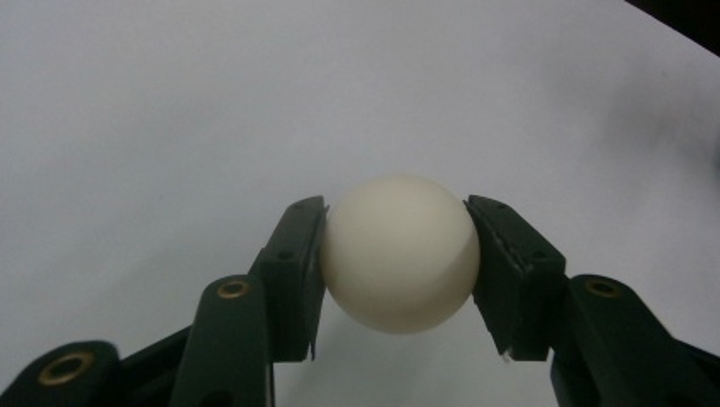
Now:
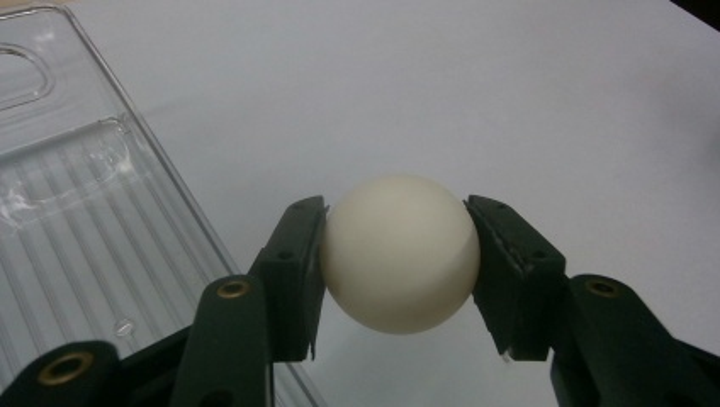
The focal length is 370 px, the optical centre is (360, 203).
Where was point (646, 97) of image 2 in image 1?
[531, 72]
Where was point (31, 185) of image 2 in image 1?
out of view
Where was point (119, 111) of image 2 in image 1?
out of view
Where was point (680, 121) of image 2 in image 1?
[573, 97]
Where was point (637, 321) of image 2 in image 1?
on the gripper
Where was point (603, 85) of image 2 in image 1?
[479, 62]
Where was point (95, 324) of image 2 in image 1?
out of view
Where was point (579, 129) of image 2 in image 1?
[450, 126]
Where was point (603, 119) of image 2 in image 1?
[481, 107]
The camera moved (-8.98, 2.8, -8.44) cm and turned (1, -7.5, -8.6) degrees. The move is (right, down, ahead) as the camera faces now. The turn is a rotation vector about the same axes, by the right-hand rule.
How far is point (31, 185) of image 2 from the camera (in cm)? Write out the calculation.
Match in image 1: out of view, so can't triangulate
Estimated depth ≈ 19.8 cm
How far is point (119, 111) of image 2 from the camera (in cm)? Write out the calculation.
Match in image 1: out of view, so can't triangulate
Estimated depth ≈ 23.0 cm
